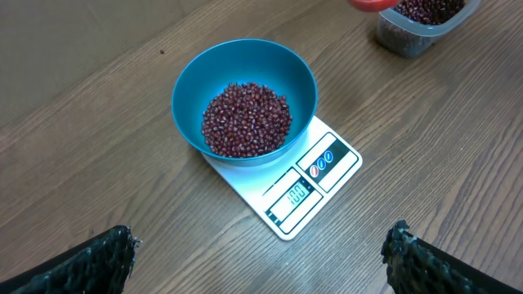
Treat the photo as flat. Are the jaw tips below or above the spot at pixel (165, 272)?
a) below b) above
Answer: b
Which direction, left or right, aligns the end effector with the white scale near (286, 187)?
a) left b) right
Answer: b
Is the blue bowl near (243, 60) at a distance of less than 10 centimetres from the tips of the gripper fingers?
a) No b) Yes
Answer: a
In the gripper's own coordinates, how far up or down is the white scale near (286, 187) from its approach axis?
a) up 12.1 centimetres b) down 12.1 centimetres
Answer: b
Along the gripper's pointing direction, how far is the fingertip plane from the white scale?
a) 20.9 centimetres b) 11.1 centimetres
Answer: a
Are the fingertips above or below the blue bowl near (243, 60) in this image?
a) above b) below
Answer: b
